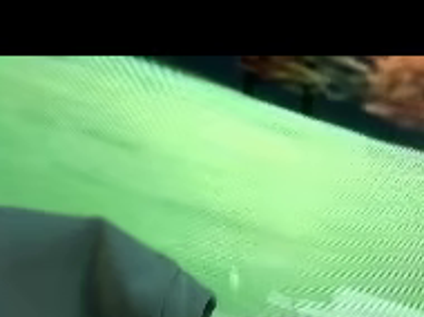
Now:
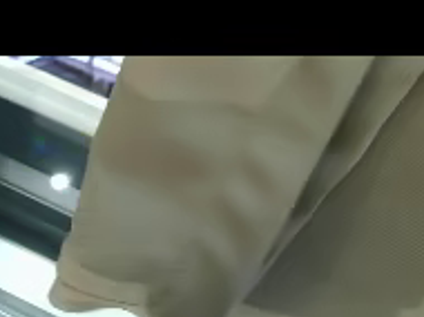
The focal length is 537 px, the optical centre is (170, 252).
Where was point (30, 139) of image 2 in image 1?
out of view
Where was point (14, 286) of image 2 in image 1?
out of view
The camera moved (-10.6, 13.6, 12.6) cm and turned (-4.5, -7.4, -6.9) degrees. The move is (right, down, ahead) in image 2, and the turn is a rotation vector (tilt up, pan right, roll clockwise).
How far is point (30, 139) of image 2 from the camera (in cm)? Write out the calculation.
Match in image 1: out of view, so can't triangulate
Depth: about 19.2 cm
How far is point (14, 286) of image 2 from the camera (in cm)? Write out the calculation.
Match in image 1: out of view, so can't triangulate
Depth: about 22.5 cm
